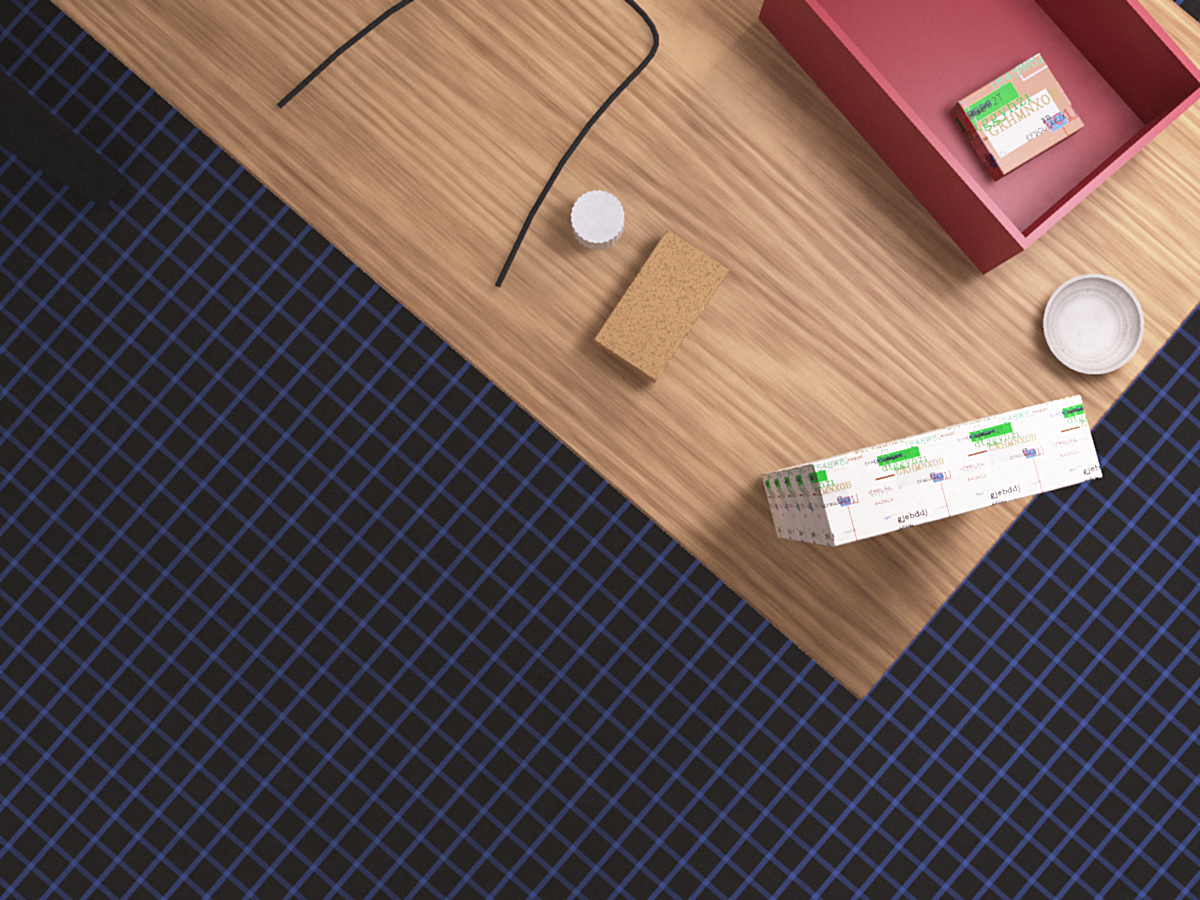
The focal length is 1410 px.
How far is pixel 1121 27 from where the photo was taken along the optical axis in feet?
3.781

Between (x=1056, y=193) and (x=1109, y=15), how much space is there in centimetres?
15.3

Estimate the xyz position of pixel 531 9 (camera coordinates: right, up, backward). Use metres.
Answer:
(-0.060, 0.388, -1.240)

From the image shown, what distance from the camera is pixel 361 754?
6.804ft

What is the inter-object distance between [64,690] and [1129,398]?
5.368 ft

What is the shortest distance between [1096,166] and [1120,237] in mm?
66

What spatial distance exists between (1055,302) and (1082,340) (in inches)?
1.65

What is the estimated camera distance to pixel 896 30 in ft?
4.055

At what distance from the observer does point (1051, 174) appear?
4.037ft

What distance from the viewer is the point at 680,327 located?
47.28 inches

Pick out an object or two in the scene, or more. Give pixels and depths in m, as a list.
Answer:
- cap [597, 220]: 1.200 m

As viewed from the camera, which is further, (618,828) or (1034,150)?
(618,828)

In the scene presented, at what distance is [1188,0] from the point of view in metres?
2.120

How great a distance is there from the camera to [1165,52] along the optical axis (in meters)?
1.125

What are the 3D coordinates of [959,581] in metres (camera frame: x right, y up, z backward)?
(0.311, -0.114, -1.219)

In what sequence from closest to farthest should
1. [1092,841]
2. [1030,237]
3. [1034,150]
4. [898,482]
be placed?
[898,482]
[1030,237]
[1034,150]
[1092,841]

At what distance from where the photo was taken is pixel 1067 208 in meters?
1.111
